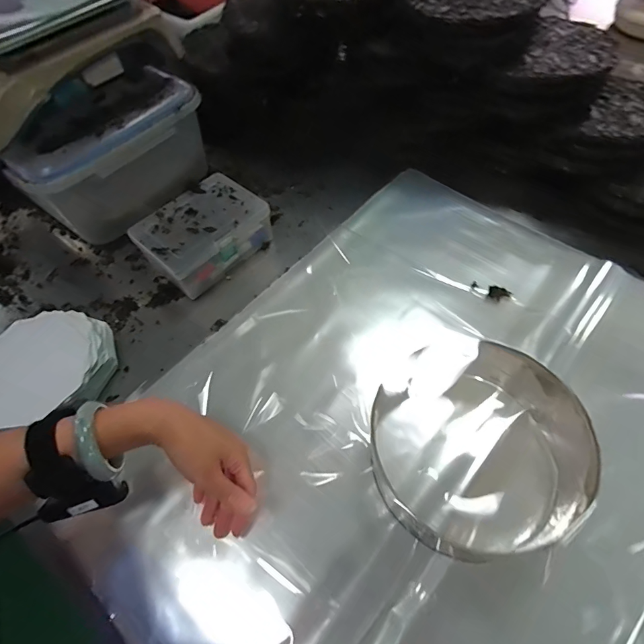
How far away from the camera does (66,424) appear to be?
1.124ft

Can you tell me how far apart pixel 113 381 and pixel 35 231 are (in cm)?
37.5

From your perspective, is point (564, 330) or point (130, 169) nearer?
point (564, 330)

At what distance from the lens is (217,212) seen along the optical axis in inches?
22.96

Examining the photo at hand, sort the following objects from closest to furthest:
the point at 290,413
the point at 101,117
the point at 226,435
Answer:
1. the point at 226,435
2. the point at 290,413
3. the point at 101,117

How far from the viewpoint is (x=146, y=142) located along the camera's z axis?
591 mm

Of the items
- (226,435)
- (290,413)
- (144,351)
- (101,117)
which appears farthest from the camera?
(101,117)

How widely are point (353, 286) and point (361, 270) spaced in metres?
0.031

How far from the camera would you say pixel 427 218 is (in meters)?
0.639

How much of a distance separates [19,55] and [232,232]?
32.9cm

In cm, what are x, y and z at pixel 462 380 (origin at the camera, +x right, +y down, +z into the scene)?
(17.3, 7.2, 48.0)

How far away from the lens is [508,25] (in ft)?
1.711

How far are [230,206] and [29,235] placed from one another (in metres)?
0.406

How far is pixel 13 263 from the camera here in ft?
2.103

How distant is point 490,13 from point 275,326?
514 mm

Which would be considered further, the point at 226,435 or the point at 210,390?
the point at 210,390

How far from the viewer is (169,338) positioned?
0.559 m

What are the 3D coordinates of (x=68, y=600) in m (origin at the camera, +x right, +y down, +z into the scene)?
(-0.311, 0.341, 0.485)

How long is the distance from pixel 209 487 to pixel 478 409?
12.45 inches

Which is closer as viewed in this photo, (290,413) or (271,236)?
(290,413)

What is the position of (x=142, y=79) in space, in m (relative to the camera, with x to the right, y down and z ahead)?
(-0.291, -0.393, 0.624)

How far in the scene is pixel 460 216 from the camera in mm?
637

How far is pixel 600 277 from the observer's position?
1.898 ft
